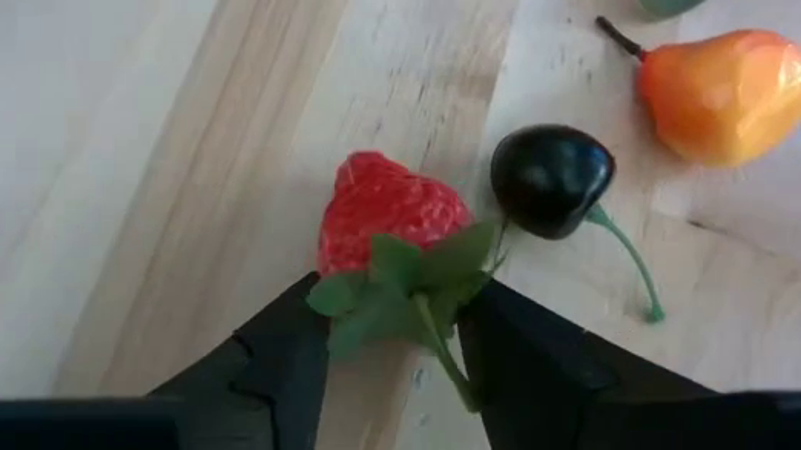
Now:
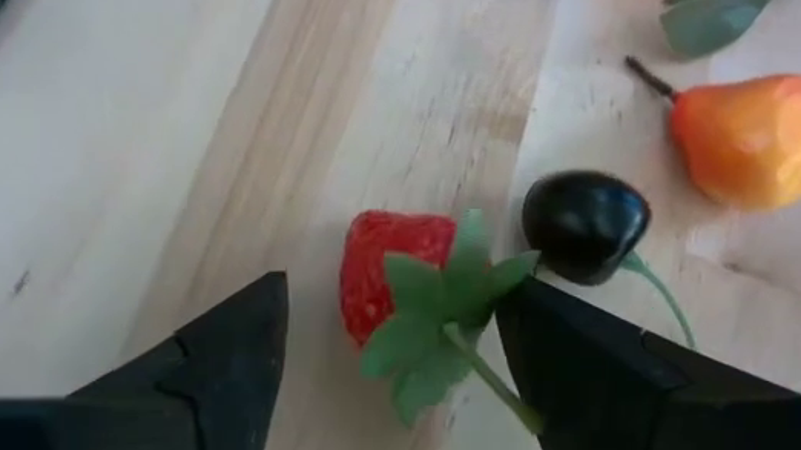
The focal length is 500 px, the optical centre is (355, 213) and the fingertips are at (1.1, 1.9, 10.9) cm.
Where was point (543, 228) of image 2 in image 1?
[511, 182]
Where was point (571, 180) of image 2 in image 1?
[540, 136]
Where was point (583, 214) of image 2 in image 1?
[550, 168]
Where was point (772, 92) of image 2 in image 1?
[735, 49]
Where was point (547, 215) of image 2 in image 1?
[514, 170]
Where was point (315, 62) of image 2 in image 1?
[285, 14]
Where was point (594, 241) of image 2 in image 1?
[560, 195]
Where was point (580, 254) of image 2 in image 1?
[546, 208]
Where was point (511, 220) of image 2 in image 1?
[480, 174]
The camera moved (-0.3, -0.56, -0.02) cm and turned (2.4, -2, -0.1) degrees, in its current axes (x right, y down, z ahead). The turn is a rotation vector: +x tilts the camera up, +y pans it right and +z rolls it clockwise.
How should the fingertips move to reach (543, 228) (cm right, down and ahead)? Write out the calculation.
Same point in image 1: (511, 182)
Lens distortion: small
Corrected for the turn = (511, 182) rotated by (-2.4, 2, 0.1) degrees = (530, 203)
Shift in y = 203 − 228 = -25 px
Pixels from centre = 203 − 213 = -10 px
Depth = (focal length × move down − pixels from centre × move ahead) ÷ shift = (500 × (-0.56) − (-10) × (-0.02)) ÷ (-25) = (-280 − 0.2) ÷ (-25) = -280.2 ÷ (-25) = 11.2 cm
Right of the camera = (x − centre x) × depth ÷ focal length = (543 − 355) × 11.2 ÷ 500 = 4.2 cm
Down from the camera = (y − centre y) × depth ÷ focal length = (228 − 213) × 11.2 ÷ 500 = 0.3 cm
Offset = (right, down, depth) − fingertips = (4.2, 0.3, 11.2) − (1.1, 1.9, 10.9) = (3.1, -1.6, 0.3) cm
Is that point where the fingertips would close? maybe
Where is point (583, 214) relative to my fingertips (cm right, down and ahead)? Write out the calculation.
Same point in image 1: (550, 168)
Lens distortion: small
Corrected for the turn = (550, 168) rotated by (-2.4, 2, 0.1) degrees = (570, 189)
Shift in y = 189 − 214 = -25 px
Pixels from centre = 189 − 213 = -24 px
Depth = (focal length × move down − pixels from centre × move ahead) ÷ shift = (500 × (-0.56) − (-24) × (-0.02)) ÷ (-25) = (-280 − 0.48) ÷ (-25) = -280.48 ÷ (-25) = 11.2 cm
Right of the camera = (x − centre x) × depth ÷ focal length = (583 − 355) × 11.2 ÷ 500 = 5.1 cm
Down from the camera = (y − centre y) × depth ÷ focal length = (214 − 213) × 11.2 ÷ 500 = 0.0 cm
Offset = (right, down, depth) − fingertips = (5.1, 0.0, 11.2) − (1.1, 1.9, 10.9) = (4.0, -1.9, 0.3) cm
Is that point where the fingertips would close? maybe
